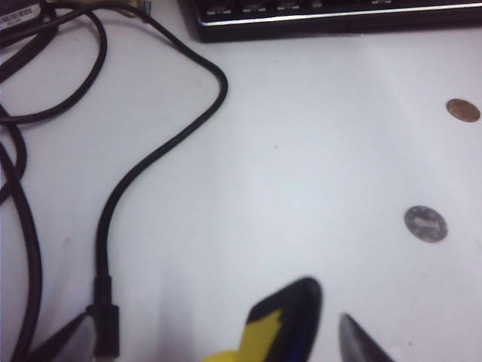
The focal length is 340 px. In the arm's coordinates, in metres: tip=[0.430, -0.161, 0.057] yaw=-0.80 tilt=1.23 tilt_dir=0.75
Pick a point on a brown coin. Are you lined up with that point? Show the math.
Brown coin: at (462, 109)
Spot straight below the gripper: (214, 350)
Gap right in the picture ≈ 0.143 m
Gap up in the picture ≈ 0.141 m
Picture right, in the arm's axes = (cos(yaw), sin(yaw)) = (cos(-0.80), sin(-0.80)) = (0.697, -0.717)
Picture up, in the arm's axes = (-sin(yaw), cos(yaw)) = (0.717, 0.697)
Move = gap right × picture right + gap up × picture up = 0.143 × (0.697, -0.717) + 0.141 × (0.717, 0.697) = (0.201, -0.004) m
Target = tip + move = (0.430, -0.161) + (0.201, -0.004) = (0.631, -0.165) m
Distance to move = √(0.201² + (-0.004)²) = 0.201 m
Lined up (within 0.02 m)? 0.201 ≥ 0.02, so no
